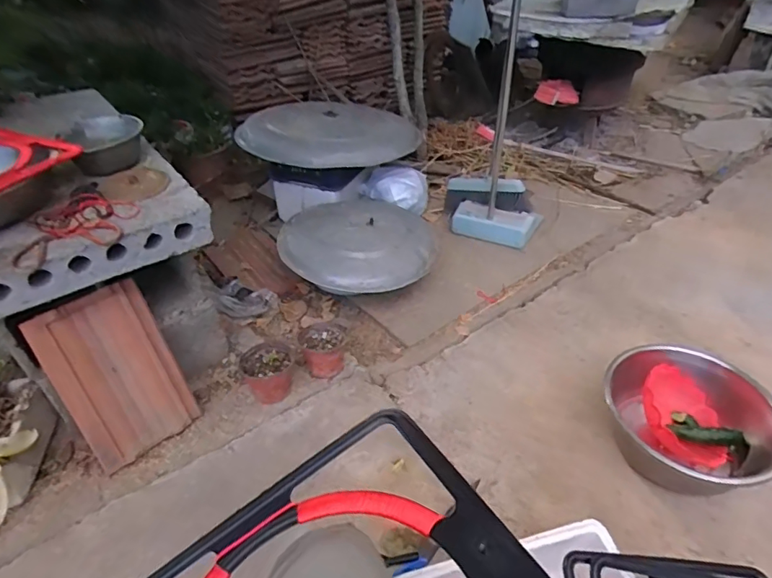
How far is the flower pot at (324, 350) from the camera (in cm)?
119.5
